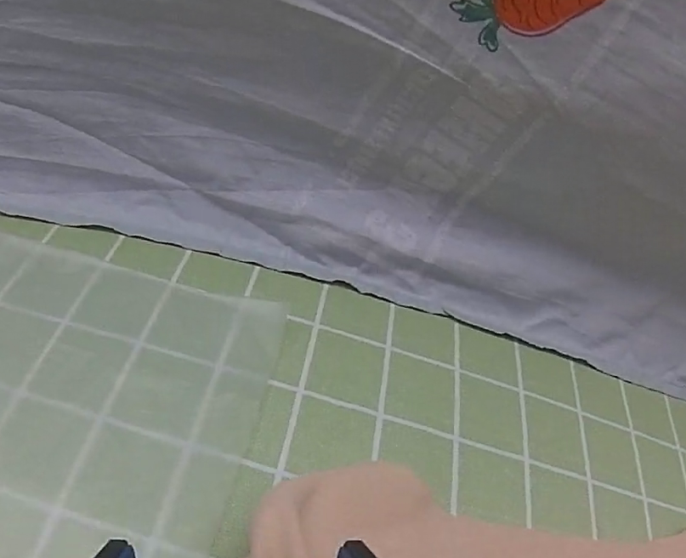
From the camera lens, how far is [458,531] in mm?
242

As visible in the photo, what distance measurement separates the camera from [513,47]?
0.291 meters

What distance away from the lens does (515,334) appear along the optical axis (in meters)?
0.356

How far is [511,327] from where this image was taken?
1.171 ft

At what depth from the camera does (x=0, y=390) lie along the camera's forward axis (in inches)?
9.05

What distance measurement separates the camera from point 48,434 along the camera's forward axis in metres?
0.221

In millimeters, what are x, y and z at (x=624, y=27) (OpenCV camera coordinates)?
(140, -128, 273)

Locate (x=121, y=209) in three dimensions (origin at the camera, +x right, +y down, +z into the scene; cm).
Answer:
(-12.0, -4.1, 33.3)

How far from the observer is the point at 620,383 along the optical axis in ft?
1.174

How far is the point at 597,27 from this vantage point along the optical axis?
0.276 meters

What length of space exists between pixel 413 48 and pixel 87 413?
229 mm

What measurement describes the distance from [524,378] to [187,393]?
181 mm

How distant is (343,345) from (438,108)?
0.132 m

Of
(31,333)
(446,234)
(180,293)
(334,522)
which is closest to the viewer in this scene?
(334,522)

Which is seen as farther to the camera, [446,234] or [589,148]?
[446,234]

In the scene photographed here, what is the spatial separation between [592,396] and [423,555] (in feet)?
0.539

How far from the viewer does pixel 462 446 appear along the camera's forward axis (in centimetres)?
27.9

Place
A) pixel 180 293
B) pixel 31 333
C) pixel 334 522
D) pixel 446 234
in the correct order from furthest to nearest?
1. pixel 446 234
2. pixel 180 293
3. pixel 31 333
4. pixel 334 522

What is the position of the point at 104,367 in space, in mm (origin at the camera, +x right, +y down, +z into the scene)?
(-102, 36, 255)

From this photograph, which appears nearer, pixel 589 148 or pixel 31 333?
pixel 31 333

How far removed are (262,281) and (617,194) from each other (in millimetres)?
201

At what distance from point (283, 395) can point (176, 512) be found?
77 mm

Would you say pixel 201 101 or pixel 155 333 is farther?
pixel 201 101
